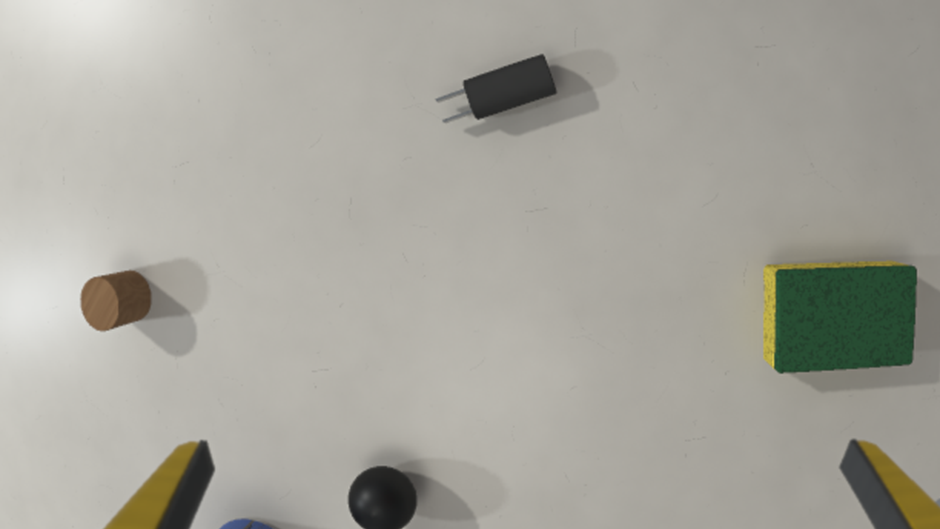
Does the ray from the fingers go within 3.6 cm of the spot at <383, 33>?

no

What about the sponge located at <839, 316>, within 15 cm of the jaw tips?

no

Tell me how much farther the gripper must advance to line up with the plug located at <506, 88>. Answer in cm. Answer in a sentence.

The axial distance from the jaws to the plug located at <506, 88> is 28.8 cm.

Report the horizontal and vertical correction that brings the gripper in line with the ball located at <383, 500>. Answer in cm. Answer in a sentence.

Getting the TCP in line with the ball located at <383, 500> takes 6.2 cm to the left and 21.6 cm down.

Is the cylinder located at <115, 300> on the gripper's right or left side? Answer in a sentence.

Horizontally, the cylinder located at <115, 300> is offset from the gripper to the left.

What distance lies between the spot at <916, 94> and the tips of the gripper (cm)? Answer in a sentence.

Distance from the claw tips to the spot at <916, 94> is estimated at 37.8 cm.

